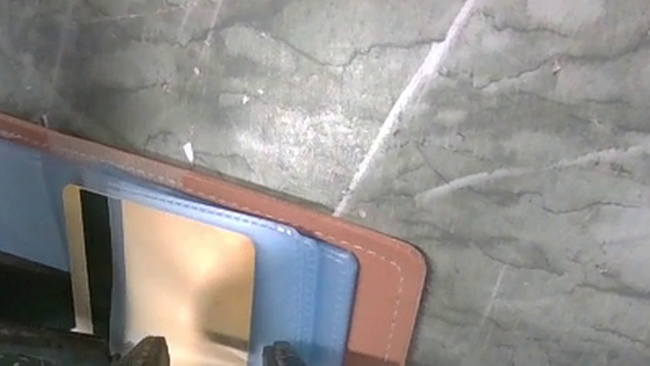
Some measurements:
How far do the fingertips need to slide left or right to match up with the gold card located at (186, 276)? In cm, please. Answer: left 1.0 cm
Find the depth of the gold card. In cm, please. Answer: 15.9 cm
